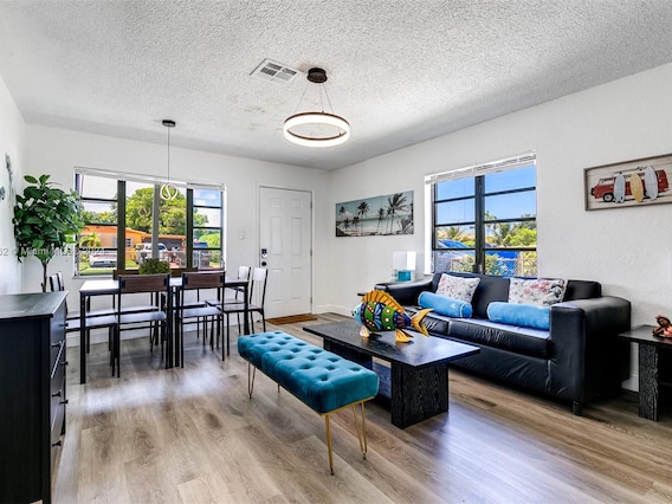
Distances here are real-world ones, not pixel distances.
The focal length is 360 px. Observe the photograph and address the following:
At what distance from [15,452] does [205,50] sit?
2547 mm

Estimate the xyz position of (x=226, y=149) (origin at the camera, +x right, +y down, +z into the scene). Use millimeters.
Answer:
(-1559, -1455, 5078)

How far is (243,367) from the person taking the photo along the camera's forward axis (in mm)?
3450

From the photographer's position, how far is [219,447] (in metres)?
2.05

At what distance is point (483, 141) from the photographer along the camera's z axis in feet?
13.2

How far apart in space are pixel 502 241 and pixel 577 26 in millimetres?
2148

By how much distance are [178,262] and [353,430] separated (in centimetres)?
375

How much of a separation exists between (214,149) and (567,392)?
4.85 metres

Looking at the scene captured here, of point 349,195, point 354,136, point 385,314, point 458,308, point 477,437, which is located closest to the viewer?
point 477,437

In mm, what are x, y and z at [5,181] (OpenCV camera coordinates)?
(-2913, -619, 3124)

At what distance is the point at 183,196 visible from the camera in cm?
506

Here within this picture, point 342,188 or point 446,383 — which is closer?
point 446,383

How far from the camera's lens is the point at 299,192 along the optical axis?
6.17 meters

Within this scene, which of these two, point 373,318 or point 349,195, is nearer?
point 373,318

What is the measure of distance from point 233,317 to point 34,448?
3966 mm

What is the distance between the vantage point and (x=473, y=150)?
4.11 m

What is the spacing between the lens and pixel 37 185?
4090mm

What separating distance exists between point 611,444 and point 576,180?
2202 millimetres

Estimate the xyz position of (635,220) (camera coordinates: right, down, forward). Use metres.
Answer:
(2.41, -0.25, 2.91)

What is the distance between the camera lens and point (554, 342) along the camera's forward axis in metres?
2.59

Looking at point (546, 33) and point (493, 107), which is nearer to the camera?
point (546, 33)

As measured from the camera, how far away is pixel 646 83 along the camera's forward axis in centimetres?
285

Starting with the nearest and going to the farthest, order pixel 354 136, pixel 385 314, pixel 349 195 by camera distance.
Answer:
pixel 385 314 → pixel 354 136 → pixel 349 195
